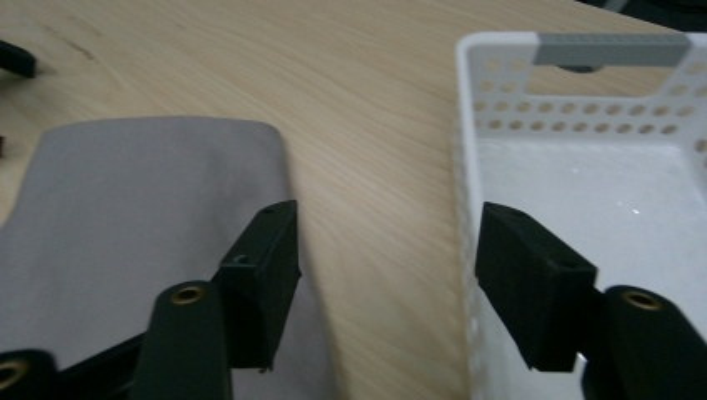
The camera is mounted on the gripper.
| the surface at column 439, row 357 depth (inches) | 7.2 |
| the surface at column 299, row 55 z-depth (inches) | 12.7 |
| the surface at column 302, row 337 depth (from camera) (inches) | 6.9 |
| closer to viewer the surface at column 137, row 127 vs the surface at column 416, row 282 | surface at column 416, row 282 |
